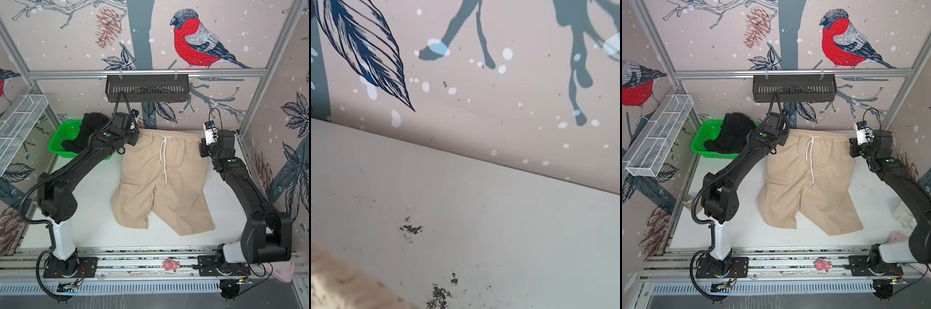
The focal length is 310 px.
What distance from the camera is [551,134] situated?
46.5 centimetres

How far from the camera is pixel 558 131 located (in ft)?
1.516

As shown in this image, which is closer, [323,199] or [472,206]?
[323,199]

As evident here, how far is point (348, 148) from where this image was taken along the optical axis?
17.80 inches

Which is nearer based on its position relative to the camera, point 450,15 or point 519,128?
point 450,15

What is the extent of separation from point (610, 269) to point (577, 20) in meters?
0.281

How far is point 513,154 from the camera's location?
0.499m

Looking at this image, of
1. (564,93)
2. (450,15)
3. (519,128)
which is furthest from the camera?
(519,128)

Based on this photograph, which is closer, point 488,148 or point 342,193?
point 342,193

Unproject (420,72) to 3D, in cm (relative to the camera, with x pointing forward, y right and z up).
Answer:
(43.0, -6.5, 10.6)

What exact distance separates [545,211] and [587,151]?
102mm

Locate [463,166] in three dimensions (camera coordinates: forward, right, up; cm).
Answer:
(47.5, -0.5, -1.8)

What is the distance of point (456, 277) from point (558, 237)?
151mm

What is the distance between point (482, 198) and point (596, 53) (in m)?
0.215

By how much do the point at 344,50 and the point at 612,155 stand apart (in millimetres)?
403

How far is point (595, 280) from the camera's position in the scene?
39.9cm

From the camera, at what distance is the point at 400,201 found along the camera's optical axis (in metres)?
0.413

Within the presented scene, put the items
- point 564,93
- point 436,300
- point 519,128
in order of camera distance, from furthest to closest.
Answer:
point 519,128 > point 564,93 > point 436,300

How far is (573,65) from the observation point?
15.65 inches

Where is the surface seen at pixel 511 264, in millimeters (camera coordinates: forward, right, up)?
(389, 54, -127)

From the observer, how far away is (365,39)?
0.407m

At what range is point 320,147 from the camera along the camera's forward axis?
44.3 cm

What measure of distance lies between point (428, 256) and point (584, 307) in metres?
0.185
